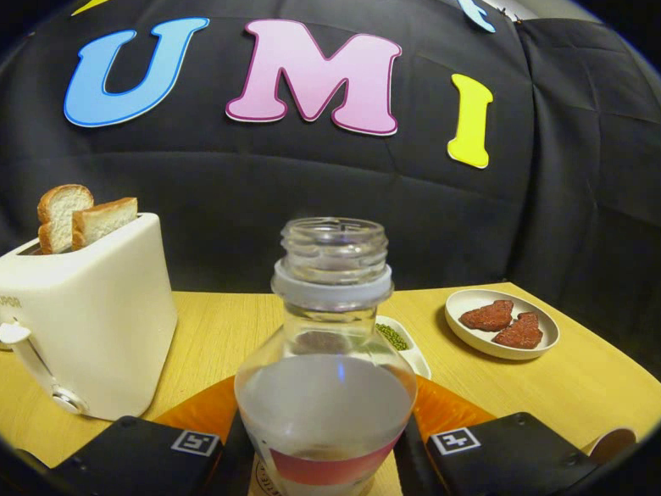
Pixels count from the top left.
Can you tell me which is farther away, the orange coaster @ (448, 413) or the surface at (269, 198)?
surface at (269, 198)
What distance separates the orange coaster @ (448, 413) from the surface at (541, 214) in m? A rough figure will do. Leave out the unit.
1.01
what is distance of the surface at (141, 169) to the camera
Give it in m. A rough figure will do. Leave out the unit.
0.40
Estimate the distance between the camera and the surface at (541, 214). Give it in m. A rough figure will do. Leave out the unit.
0.77
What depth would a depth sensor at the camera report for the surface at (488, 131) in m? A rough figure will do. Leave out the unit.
0.65
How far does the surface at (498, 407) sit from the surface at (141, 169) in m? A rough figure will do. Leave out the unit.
0.66
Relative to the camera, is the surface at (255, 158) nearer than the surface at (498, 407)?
no
